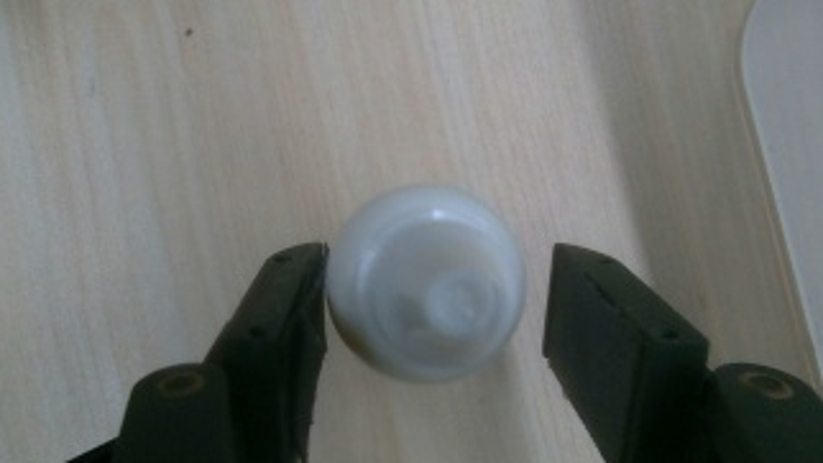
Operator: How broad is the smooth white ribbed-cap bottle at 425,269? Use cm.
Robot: 3.3 centimetres
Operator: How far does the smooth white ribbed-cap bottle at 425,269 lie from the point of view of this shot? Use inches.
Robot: 4.1 inches
